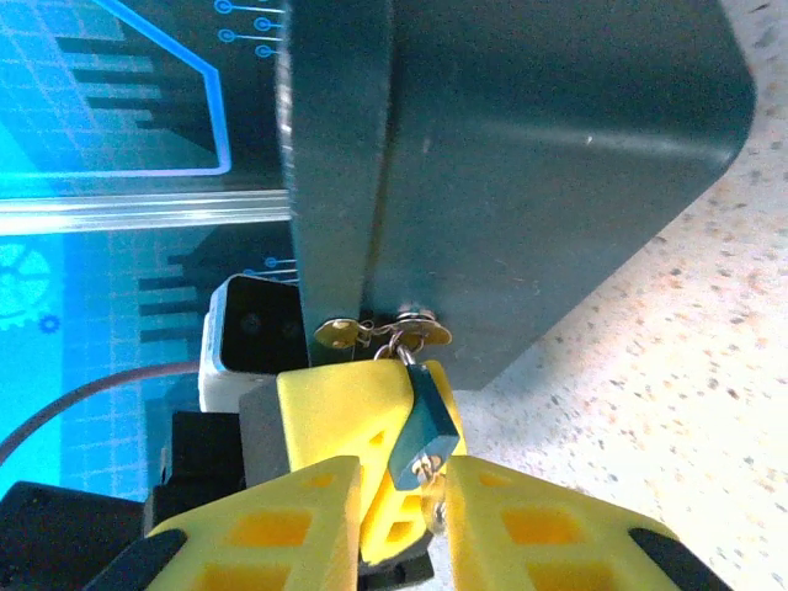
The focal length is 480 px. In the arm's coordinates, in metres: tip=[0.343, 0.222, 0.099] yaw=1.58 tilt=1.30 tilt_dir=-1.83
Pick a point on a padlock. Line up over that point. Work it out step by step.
Padlock: at (424, 416)
Going straight down, the gripper lands at: (758, 418)
Offset right in the picture: about -0.026 m
Offset up in the picture: about 0.000 m
Picture right, in the arm's axes = (cos(yaw), sin(yaw)) = (cos(1.58), sin(1.58)) = (-0.009, 1.000)
Picture up, in the arm's axes = (-sin(yaw), cos(yaw)) = (-1.000, -0.009)
Move = offset right * picture right + offset up * picture up = -0.026 * (-0.009, 1.000) + 0.000 * (-1.000, -0.009) = (0.000, -0.026) m
Target = tip + move = (0.343, 0.222) + (0.000, -0.026) = (0.343, 0.196) m
Length of the move = sqrt(0.000^2 + (-0.026)^2) = 0.026 m
Lined up before the move (within 0.02 m)? 0.026 >= 0.02, so no
